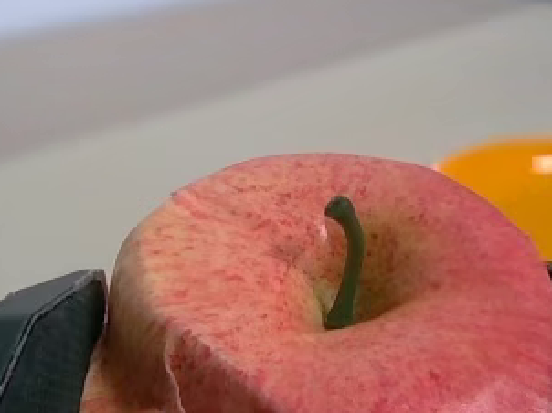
Q: Tell me if the pinkish-red apple at pixel (335, 401) is beyond 200 mm from the camera. Reply YES or NO.
A: NO
Q: i need the depth for the point at (490, 167)
Give it in millimeters.
A: 350
Q: Find out if the point at (145, 238) is farther than 200 mm from the camera
Reply YES or NO.
A: NO
Q: the depth at the point at (84, 328), in millimeters?
A: 90
Q: Report the depth value at the point at (72, 289). Give it in millimeters.
A: 88
Q: depth from camera for the point at (516, 285)
Give it in millimeters.
A: 91
Q: Estimate how far from the lens the point at (485, 231) is. Give it in millimeters.
A: 102
